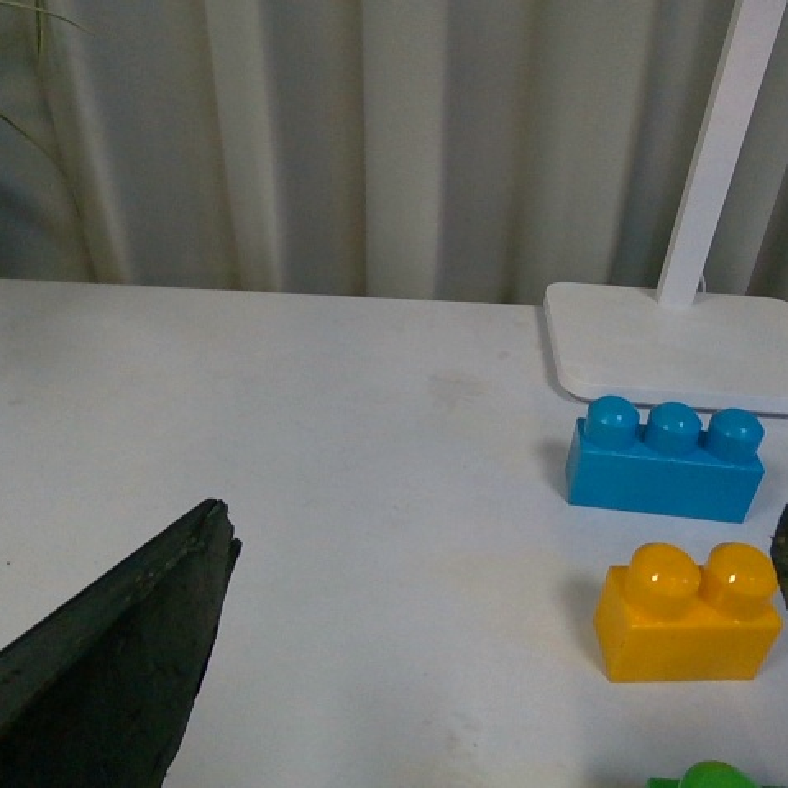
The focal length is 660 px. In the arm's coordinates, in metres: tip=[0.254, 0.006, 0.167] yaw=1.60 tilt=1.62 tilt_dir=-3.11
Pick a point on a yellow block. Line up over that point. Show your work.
Yellow block: at (688, 614)
Going straight down, the gripper lands: below the image
Offset right in the image: about 0.091 m
Offset up in the image: about 0.105 m
Image right, in the arm's axes = (cos(yaw), sin(yaw)) = (cos(1.60), sin(1.60)) = (-0.029, 1.000)
Image up, in the arm's axes = (-sin(yaw), cos(yaw)) = (-1.000, -0.029)
Move = offset right * image right + offset up * image up = 0.091 * (-0.029, 1.000) + 0.105 * (-1.000, -0.029) = (-0.108, 0.088) m
Goal = tip + move = (0.254, 0.006) + (-0.108, 0.088) = (0.146, 0.094) m
Length of the move = sqrt((-0.108)^2 + 0.088^2) = 0.139 m
Lined up before the move (within 0.02 m)? 0.139 >= 0.02, so no
